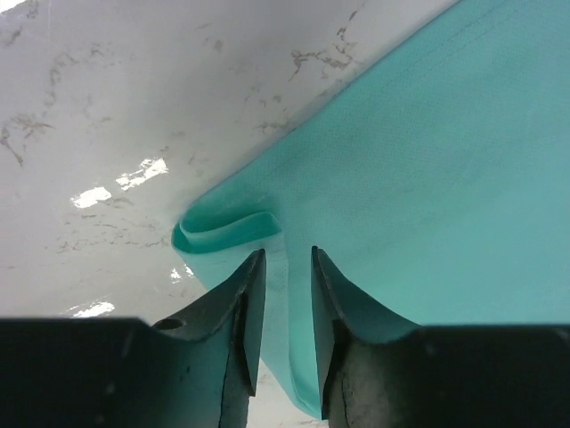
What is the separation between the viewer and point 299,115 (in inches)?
5.75

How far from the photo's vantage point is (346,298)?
3.74 inches

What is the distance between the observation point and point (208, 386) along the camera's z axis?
5.6cm

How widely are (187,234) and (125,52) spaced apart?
0.07m

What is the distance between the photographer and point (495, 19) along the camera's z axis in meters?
0.14

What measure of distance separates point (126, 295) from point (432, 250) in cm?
17.9

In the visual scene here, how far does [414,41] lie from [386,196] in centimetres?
7.4

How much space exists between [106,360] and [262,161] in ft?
0.42

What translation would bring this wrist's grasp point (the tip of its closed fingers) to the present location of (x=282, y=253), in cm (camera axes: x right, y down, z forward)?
(-0.2, 0.0, 2.5)

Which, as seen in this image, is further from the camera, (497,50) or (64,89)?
(497,50)

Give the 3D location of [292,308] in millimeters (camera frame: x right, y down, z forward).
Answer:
(2, 57, 216)

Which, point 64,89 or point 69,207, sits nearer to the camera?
point 64,89

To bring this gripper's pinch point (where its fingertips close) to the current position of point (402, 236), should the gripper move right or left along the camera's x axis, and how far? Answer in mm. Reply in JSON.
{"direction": "right", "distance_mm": 68}

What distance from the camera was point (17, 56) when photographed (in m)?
0.11

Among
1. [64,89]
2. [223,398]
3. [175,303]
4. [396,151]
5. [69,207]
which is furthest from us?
[175,303]

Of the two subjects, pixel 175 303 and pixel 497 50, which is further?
pixel 175 303

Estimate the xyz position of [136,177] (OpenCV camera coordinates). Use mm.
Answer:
(-63, -16, 143)

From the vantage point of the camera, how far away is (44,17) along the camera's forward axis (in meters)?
0.11

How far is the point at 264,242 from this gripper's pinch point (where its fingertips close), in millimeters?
19

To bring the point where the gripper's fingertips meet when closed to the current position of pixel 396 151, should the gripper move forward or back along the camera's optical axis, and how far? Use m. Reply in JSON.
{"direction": "forward", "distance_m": 0.019}

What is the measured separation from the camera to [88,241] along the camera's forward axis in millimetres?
154

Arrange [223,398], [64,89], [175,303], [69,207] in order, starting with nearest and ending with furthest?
[223,398] < [64,89] < [69,207] < [175,303]

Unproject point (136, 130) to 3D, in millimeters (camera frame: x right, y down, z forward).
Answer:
(-59, -32, 133)

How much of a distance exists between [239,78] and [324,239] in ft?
0.31

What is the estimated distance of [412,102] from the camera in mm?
156

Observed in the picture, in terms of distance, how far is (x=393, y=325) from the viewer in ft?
0.25

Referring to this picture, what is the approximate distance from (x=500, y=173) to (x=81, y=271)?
225 millimetres
